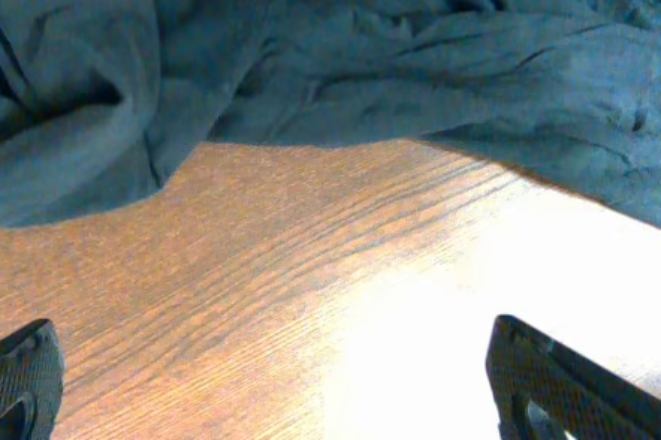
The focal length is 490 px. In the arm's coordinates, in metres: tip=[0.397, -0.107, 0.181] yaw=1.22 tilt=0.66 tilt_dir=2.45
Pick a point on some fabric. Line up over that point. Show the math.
Fabric: at (112, 33)
Where the gripper would land: (193, 282)
Error right in the image ~ -0.048 m
Error up in the image ~ 0.129 m
Image right, in the arm's axes = (cos(yaw), sin(yaw)) = (cos(1.22), sin(1.22)) = (0.344, 0.939)
Image up, in the arm's axes = (-sin(yaw), cos(yaw)) = (-0.939, 0.344)
Move = error right * image right + error up * image up = -0.048 * (0.344, 0.939) + 0.129 * (-0.939, 0.344) = (-0.138, -0.001) m
Goal = tip + move = (0.397, -0.107) + (-0.138, -0.001) = (0.259, -0.108) m
Distance to move = sqrt((-0.138)**2 + (-0.001)**2) = 0.138 m
Lined up before moving (within 0.02 m)? 0.138 >= 0.02, so no
